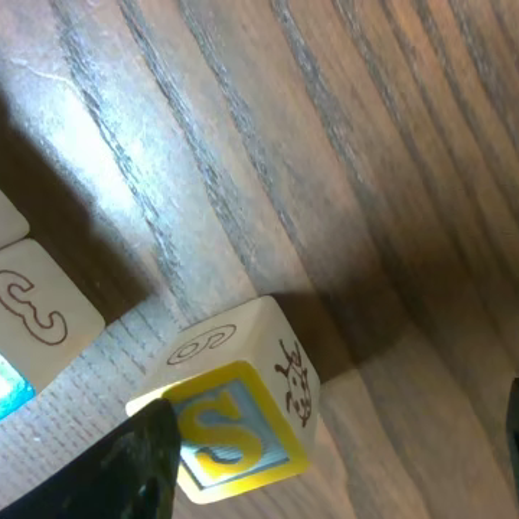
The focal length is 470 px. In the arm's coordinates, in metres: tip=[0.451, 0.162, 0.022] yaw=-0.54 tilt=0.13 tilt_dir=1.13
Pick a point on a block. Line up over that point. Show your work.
Block: at (235, 379)
Going straight down, the gripper lands at: (327, 356)
Offset right in the picture ≈ -0.018 m
Offset up in the picture ≈ 0.010 m (measured parallel to the ground, though from here the point appears below the landing spot)
Picture right, in the arm's axes = (cos(yaw), sin(yaw)) = (cos(-0.54), sin(-0.54)) = (0.858, -0.514)
Picture up, in the arm's axes = (-sin(yaw), cos(yaw)) = (0.514, 0.858)
Move = offset right × picture right + offset up × picture up = -0.018 × (0.858, -0.514) + 0.010 × (0.514, 0.858) = (-0.010, 0.018) m
Target = tip + move = (0.451, 0.162) + (-0.010, 0.018) = (0.441, 0.180) m
Distance to move = √((-0.010)² + 0.018²) = 0.021 m
Lined up before the move (within 0.02 m)? 0.021 ≥ 0.02, so no
